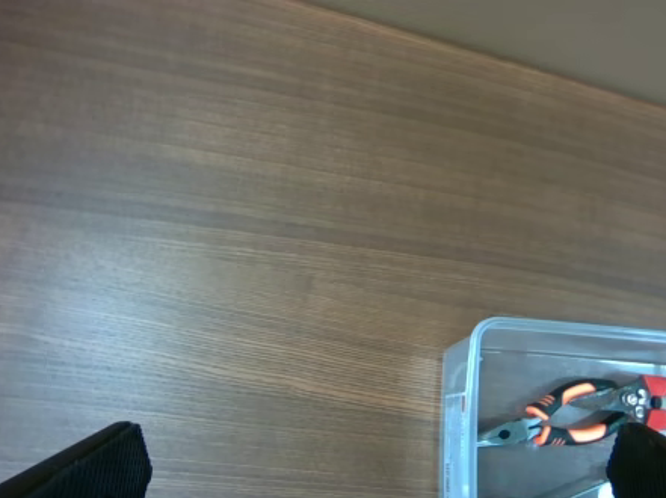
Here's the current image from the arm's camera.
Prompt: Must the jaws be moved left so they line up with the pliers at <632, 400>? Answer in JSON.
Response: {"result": false}

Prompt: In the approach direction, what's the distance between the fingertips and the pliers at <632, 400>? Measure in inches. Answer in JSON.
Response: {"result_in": 10.7}

